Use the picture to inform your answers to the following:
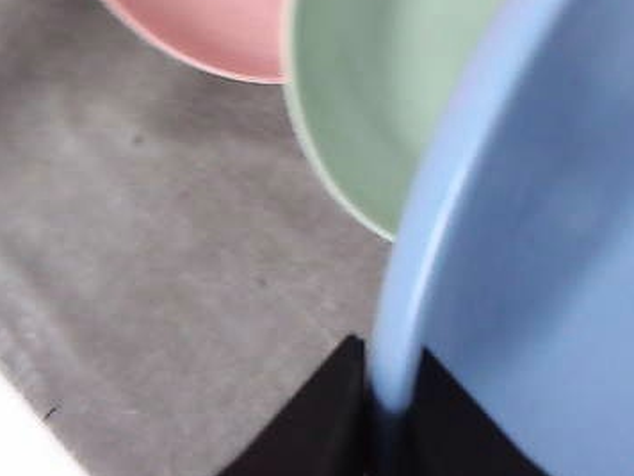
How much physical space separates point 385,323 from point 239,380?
0.339 m

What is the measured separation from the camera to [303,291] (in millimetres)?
417

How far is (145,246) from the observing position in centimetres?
45.2

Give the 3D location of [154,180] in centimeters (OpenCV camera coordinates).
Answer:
(-9.0, -3.2, 45.3)

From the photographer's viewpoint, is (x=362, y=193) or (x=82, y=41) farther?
(x=82, y=41)

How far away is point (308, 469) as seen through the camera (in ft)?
0.279

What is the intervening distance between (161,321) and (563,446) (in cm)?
31.6

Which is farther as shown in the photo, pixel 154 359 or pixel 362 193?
pixel 154 359

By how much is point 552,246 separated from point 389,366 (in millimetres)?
57

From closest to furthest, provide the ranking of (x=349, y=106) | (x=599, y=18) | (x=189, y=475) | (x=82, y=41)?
(x=599, y=18), (x=349, y=106), (x=189, y=475), (x=82, y=41)

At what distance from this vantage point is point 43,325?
47.0 centimetres

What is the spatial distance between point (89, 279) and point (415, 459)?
1.286ft

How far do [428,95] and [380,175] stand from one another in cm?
4.0

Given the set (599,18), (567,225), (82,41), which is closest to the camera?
(599,18)

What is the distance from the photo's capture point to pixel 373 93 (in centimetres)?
31.4

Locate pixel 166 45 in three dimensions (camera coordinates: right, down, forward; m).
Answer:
(-0.068, -0.087, 0.363)

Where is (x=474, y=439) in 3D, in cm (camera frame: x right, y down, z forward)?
(1.7, 2.2, 8.9)

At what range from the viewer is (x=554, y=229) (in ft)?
0.460

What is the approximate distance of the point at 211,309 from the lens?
1.428 feet

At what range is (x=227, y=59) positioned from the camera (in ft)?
1.228

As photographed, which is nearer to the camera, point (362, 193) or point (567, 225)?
point (567, 225)

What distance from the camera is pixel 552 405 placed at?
153mm

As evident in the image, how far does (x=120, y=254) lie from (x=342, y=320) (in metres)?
0.135
